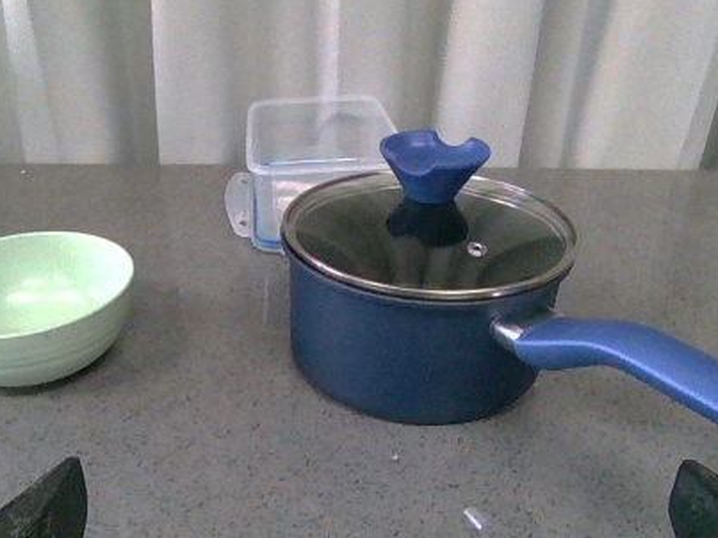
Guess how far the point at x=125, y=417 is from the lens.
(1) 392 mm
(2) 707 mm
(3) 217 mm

1

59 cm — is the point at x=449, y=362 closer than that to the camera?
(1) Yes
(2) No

1

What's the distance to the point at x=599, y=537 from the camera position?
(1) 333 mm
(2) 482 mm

1

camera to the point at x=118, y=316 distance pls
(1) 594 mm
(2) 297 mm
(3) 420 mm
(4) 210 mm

3

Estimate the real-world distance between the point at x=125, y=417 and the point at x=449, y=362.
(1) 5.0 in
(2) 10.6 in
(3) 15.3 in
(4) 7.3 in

4

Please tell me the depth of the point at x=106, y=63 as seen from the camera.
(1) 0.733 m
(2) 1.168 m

1

